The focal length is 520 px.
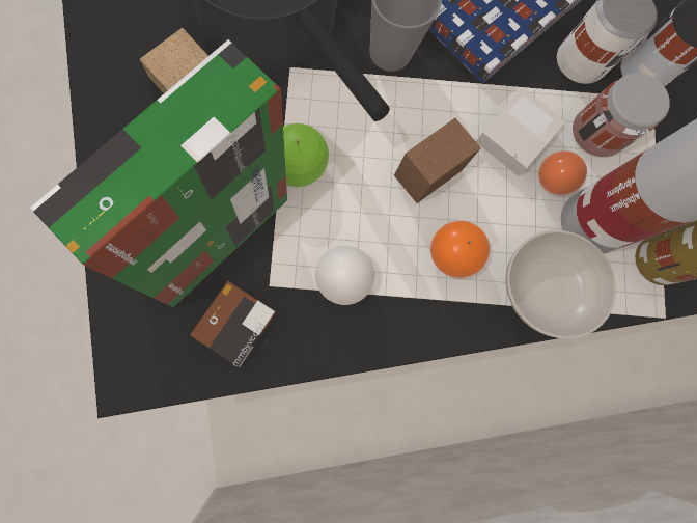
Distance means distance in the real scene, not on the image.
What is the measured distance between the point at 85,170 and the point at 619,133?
0.609m

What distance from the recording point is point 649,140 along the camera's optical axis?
29.39 inches

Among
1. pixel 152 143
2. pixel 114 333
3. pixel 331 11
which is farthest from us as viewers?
pixel 331 11

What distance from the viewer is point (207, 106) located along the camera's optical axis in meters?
0.395

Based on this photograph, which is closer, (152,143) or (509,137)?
(152,143)

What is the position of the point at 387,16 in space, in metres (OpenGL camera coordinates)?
(0.051, 0.331, -0.707)

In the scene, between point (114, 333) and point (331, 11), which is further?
point (331, 11)

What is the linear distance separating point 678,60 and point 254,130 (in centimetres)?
56.0

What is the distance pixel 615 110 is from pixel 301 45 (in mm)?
395

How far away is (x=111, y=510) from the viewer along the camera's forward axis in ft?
4.175

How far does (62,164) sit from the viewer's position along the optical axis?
143.4 centimetres

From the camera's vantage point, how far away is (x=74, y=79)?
0.687 metres

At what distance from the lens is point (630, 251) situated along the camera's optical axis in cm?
71.1

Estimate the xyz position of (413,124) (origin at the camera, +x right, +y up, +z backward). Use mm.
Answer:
(87, 188, -718)

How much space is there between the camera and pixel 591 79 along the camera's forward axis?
742 millimetres

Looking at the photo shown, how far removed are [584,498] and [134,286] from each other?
0.735m

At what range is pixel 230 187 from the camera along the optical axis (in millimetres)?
480
